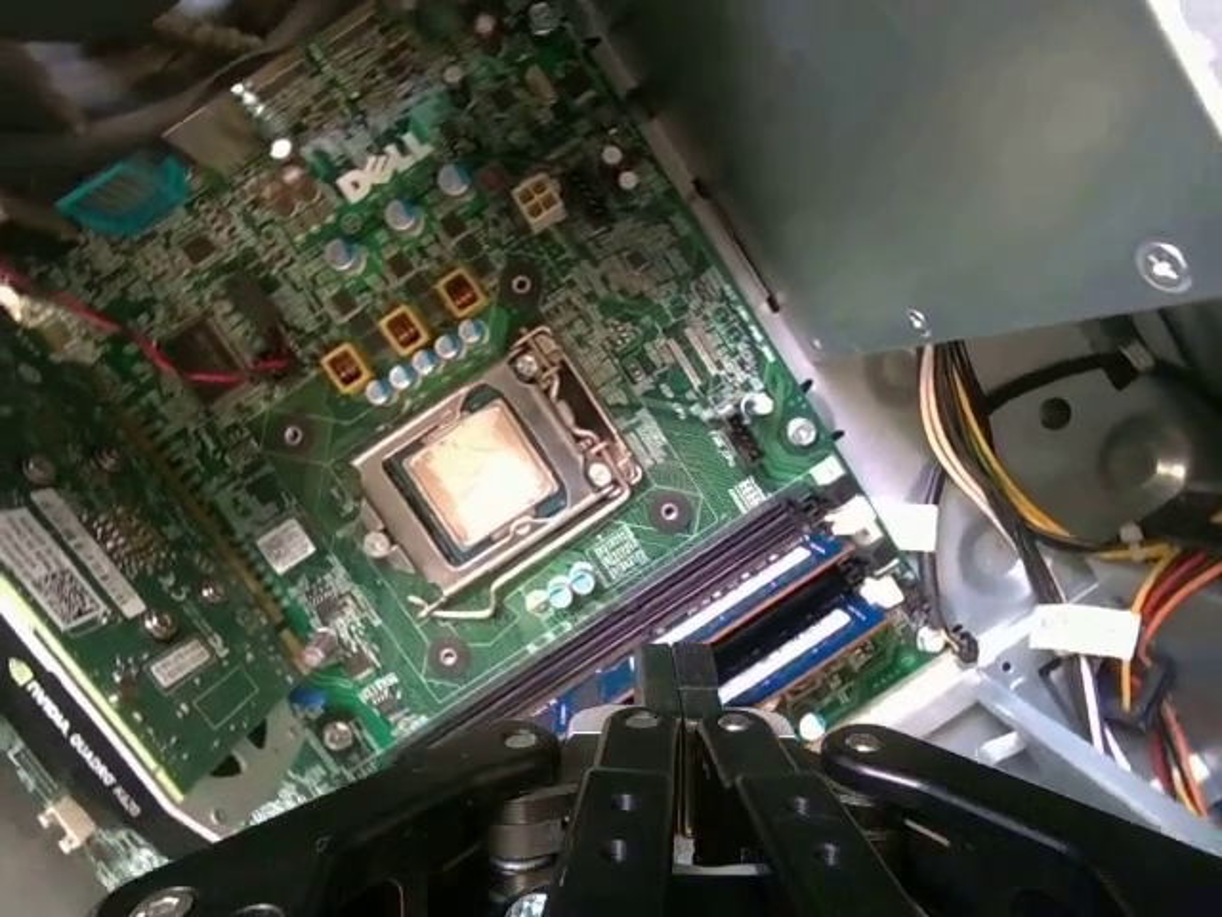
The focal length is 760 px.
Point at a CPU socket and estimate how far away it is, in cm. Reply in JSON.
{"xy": [510, 467], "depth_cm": 20.5}
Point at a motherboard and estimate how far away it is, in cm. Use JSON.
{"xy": [401, 405], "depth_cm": 20.5}
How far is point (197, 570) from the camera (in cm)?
18.6
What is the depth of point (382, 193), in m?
0.20
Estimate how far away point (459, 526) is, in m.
0.21
